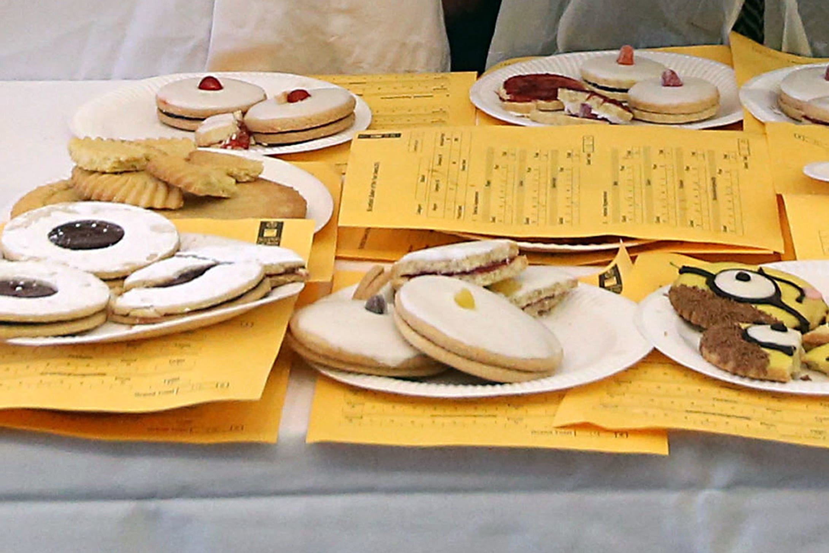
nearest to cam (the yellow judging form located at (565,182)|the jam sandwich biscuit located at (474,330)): The jam sandwich biscuit
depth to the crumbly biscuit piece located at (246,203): 103.4 centimeters
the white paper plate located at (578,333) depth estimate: 87.6 centimeters
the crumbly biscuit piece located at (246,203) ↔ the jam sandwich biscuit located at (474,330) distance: 28.4 centimeters
